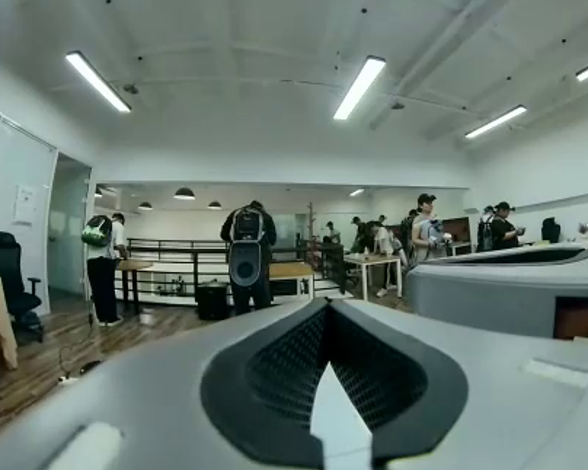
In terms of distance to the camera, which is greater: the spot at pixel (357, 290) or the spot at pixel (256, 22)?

The spot at pixel (357, 290)

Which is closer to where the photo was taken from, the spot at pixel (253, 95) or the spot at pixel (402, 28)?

The spot at pixel (402, 28)

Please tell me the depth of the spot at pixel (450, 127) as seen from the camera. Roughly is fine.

3.5m

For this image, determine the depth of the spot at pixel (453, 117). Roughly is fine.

3.3m

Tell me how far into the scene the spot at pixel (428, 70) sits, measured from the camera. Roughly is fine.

2.1m

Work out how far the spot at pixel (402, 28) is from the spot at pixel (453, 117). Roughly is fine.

2.5m

